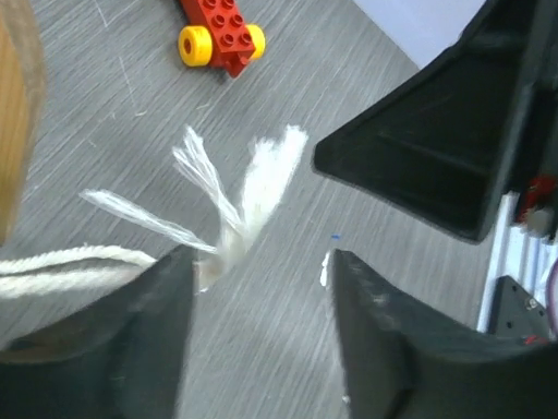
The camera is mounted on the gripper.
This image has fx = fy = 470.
**Question:** Determine whether the spot at [158, 181] is positioned farther from the camera than the spot at [270, 103]. (yes/no)
**Answer:** No

**Question:** Tell me the distance from the camera to the spot at [459, 345]. No need to be exact. Reply in plain English.
**Answer:** Roughly 7 centimetres.

**Question:** Is the spot at [520, 256] nearer to the point the photo was taken from than the spot at [455, 342]? (yes/no)
**Answer:** No

**Question:** How far is the spot at [120, 265] from where the picture was taken? No need to be exact. Reply in plain English.
**Answer:** About 26 centimetres.

**Question:** Based on this photo, what's the distance between the spot at [158, 181] and the spot at [493, 12]? No need to be exact. Reply in plain English.
**Answer:** It comes to 21 centimetres.

**Question:** Next, the distance between the spot at [459, 345] and the spot at [520, 256]. No need to be exact. Reply in plain English.
**Answer:** It's about 46 centimetres.

**Question:** Find the distance between the spot at [493, 12] and the camera. No need to be exact. Reply in plain English.
**Answer:** About 14 centimetres.

